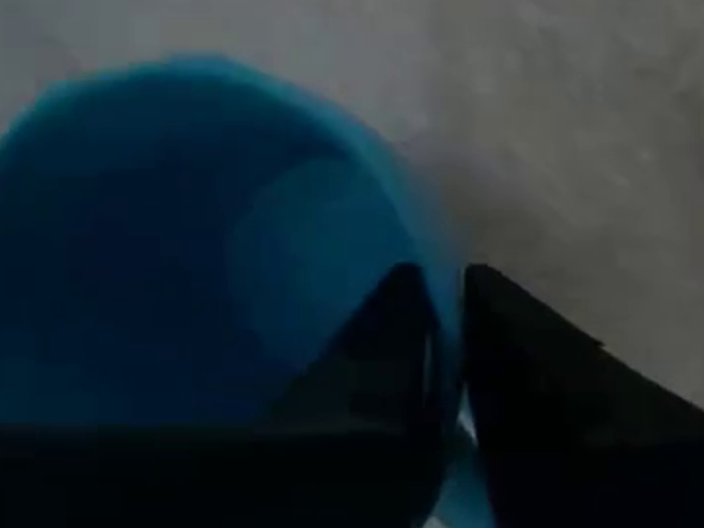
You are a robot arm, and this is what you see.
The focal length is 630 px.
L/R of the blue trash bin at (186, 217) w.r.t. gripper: left
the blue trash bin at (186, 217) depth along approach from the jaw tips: 0.041 metres
